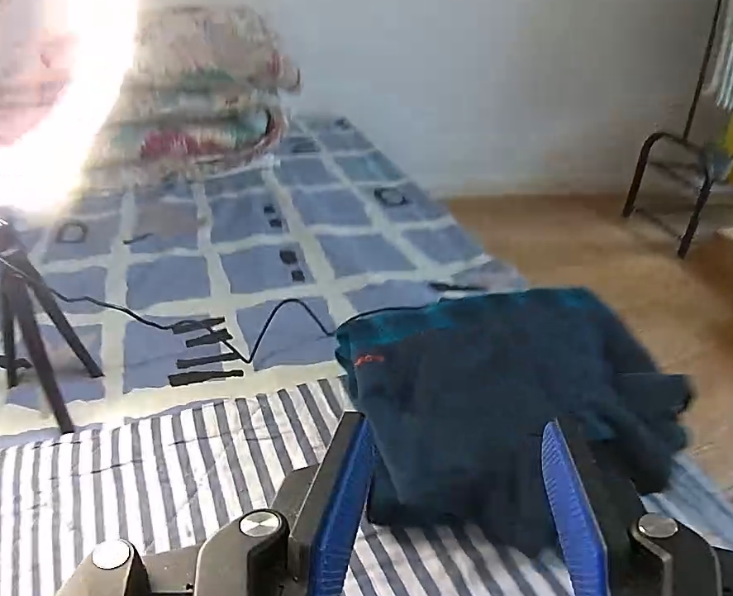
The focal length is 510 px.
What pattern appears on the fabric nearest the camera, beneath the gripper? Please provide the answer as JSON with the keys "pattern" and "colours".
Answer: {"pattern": "stripes", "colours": ["white", "grey"]}
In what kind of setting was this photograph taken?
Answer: The photograph was taken indoors, in a room with a bed, a pale wall and a brown floor.
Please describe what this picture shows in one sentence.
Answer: A two-fingered gripper with blue inner pads is positioned in front of a dark garment lying on a bed, with a bright light on a tripod to the left and folded floral bedding behind.
What distance separates the checked blue bedspread at column 253, row 257 from the camera (inches)? Reply in plain English.
Answer: That's 30.4 inches.
Let me check the distance from the tripod at column 30, row 323 to the striped sheet at column 38, row 522. In inches, please. Reply in plain English.
Answer: That's roughly 7.4 inches.
How far away does the striped sheet at column 38, row 522 sit from the point where this was shot (inches)? Reply in plain English.
Answer: 14.4 inches or so.
